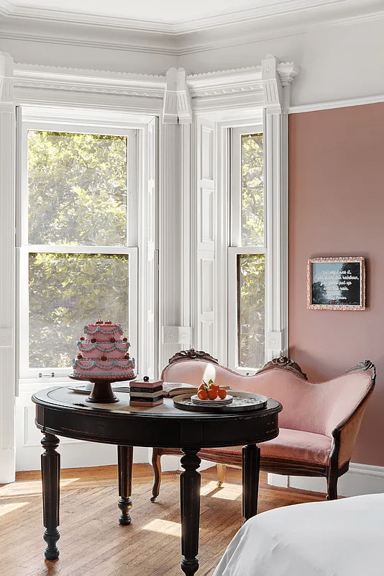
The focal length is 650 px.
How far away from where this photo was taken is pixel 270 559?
221cm

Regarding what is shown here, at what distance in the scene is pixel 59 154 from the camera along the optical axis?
5621 mm

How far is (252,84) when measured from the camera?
520 cm

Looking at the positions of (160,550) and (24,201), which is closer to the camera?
(160,550)

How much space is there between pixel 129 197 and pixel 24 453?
2.34 m

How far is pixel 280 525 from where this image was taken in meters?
2.31

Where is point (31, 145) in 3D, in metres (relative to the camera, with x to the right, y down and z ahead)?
(-1.37, -1.21, 5.56)

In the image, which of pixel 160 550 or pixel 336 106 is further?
pixel 336 106

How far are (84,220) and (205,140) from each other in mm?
1248

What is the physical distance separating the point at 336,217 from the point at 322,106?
85 cm

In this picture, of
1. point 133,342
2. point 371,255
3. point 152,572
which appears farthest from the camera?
point 133,342

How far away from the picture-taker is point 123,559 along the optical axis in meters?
3.63

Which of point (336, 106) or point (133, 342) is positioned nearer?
point (336, 106)

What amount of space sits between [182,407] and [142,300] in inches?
98.4

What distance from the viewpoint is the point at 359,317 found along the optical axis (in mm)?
4793

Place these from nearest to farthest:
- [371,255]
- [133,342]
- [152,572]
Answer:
[152,572] < [371,255] < [133,342]

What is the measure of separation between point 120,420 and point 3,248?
2.34 meters

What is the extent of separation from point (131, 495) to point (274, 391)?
1288mm

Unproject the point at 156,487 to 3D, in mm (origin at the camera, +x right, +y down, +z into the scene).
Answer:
(-253, 1416, 4637)

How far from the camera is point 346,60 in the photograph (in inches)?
192

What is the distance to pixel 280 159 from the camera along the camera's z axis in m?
5.05

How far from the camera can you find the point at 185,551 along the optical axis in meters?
3.27

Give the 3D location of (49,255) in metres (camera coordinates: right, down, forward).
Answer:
(-1.22, -0.27, 5.59)
